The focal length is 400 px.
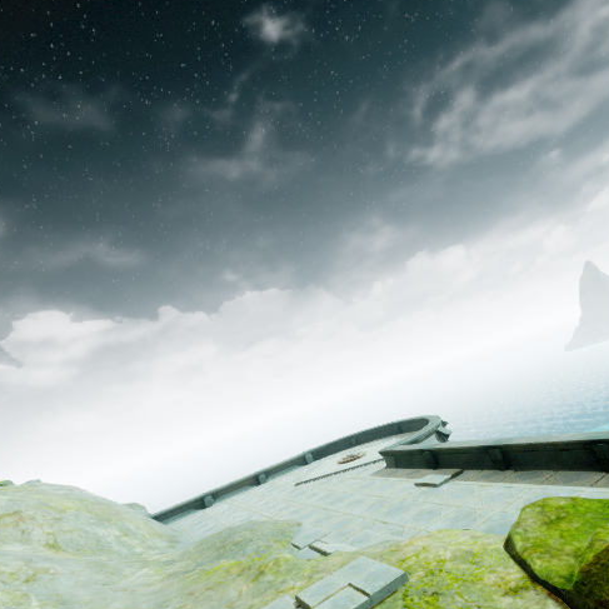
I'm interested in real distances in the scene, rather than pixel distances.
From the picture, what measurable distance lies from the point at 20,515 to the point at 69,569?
20.0ft

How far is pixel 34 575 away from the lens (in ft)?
39.2

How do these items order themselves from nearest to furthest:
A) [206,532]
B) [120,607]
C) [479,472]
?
[120,607], [479,472], [206,532]

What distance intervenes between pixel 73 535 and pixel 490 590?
57.9ft

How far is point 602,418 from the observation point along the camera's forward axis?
73634mm

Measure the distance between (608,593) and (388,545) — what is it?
208 inches

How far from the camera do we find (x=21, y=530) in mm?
16466

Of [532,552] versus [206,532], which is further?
[206,532]

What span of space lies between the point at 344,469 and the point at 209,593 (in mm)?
13074

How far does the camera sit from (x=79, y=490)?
73.9 feet

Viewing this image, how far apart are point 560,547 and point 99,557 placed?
16.8 metres

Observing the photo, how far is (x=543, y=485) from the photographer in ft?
33.8

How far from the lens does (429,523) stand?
35.1 feet

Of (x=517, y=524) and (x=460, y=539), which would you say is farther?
(x=460, y=539)

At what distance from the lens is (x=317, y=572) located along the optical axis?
8.81 metres

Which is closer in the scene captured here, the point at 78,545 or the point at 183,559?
the point at 183,559

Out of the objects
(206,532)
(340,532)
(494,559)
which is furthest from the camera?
(206,532)

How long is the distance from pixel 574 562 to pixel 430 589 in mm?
2314

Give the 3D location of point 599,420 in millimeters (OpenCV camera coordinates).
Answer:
(58933, 23295, 73272)

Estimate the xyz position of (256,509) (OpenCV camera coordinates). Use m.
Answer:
(-2.24, 10.50, 20.47)

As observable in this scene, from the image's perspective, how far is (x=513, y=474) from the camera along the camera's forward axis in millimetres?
11988

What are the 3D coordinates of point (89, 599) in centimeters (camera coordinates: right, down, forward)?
(-567, 798, 1125)

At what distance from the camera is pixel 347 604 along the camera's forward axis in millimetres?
6622
